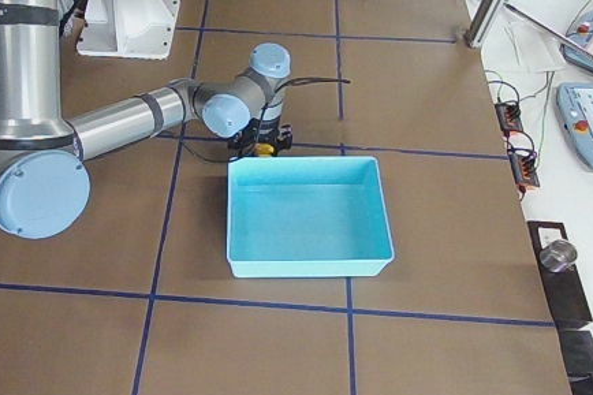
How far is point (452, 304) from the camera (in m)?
1.014
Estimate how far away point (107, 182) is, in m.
1.180
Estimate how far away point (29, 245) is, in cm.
108.9
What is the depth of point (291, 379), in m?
0.934
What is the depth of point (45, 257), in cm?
107.1
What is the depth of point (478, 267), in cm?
105.9
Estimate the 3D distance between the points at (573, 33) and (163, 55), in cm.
127.5
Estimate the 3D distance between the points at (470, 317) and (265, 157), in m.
0.524
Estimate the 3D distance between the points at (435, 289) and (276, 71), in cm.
55.2
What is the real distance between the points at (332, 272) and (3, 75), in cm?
71.2
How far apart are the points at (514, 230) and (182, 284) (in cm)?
73.1
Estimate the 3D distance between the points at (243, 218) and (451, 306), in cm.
46.2
